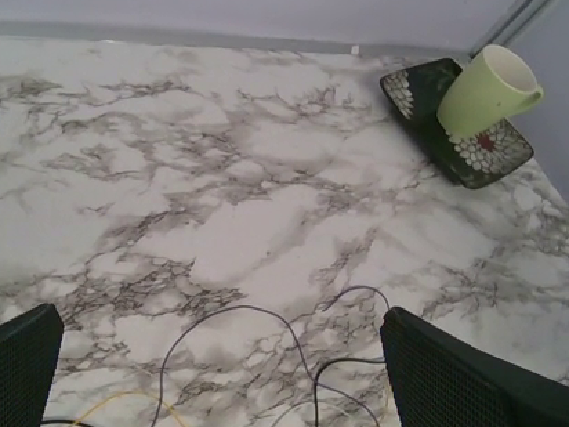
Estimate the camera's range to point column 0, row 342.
It's 10.6 cm away.
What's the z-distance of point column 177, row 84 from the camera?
Approximately 60.0 cm.
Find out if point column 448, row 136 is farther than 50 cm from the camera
yes
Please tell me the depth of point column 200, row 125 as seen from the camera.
Somewhere near 58.3 cm.
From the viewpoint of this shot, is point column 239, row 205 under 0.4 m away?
no
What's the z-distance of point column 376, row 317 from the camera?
Roughly 54.7 cm.
